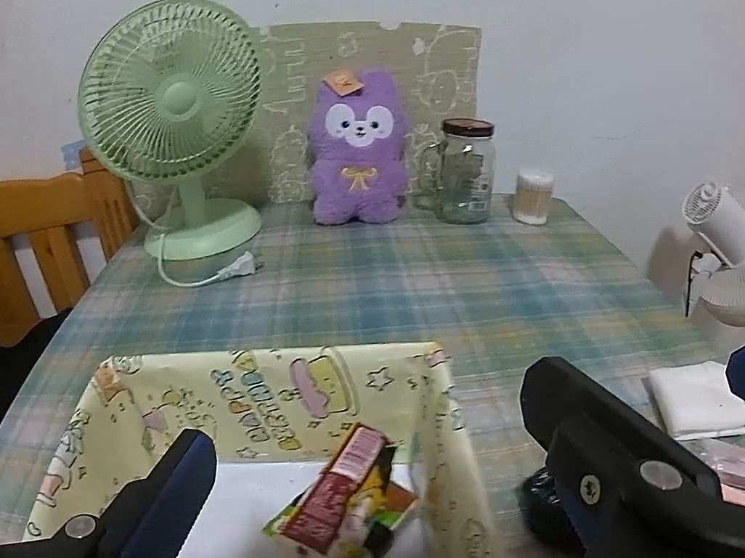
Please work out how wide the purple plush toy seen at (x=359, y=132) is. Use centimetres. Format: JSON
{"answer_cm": 13.0}

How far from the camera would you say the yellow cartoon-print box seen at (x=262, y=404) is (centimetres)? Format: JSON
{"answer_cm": 24.6}

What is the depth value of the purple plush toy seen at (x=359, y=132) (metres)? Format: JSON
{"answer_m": 0.569}

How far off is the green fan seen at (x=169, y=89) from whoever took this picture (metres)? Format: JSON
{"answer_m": 0.386}

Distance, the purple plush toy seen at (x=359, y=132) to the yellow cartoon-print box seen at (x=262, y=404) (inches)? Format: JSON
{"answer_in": 17.3}

